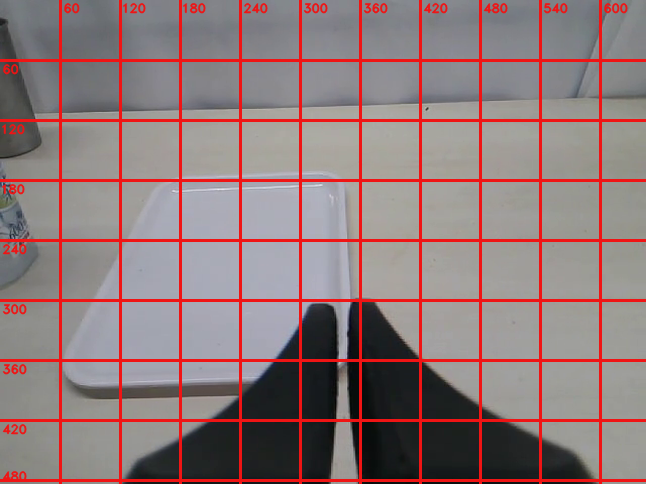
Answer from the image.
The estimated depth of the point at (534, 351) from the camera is 348 mm.
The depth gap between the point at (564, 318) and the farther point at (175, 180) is 167 mm.
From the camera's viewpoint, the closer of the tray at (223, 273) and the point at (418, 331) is the point at (418, 331).
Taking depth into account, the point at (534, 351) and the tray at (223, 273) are 247 mm apart.
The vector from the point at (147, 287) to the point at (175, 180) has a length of 164 mm.
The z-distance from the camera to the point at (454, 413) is 68 mm.
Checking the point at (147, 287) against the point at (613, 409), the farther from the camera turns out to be the point at (147, 287).
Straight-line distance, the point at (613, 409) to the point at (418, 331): 127 mm.
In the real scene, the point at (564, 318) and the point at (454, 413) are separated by 348 mm, point to point.
